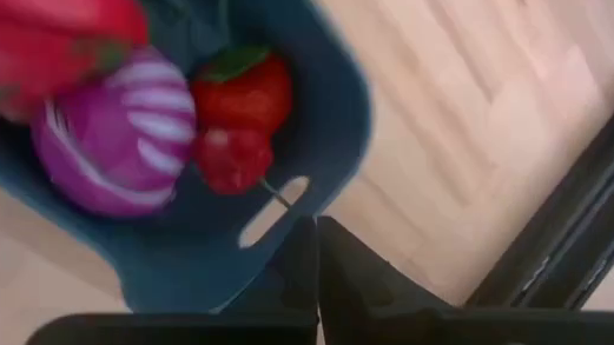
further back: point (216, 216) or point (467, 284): point (467, 284)
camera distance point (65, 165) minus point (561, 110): -15.6 centimeters
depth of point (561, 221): 27.5 centimeters
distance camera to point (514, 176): 25.6 centimeters
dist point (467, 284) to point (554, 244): 7.0 centimeters
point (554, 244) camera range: 27.4 centimeters
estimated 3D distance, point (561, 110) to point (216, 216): 23.6 centimeters
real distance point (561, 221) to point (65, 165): 30.0 centimeters
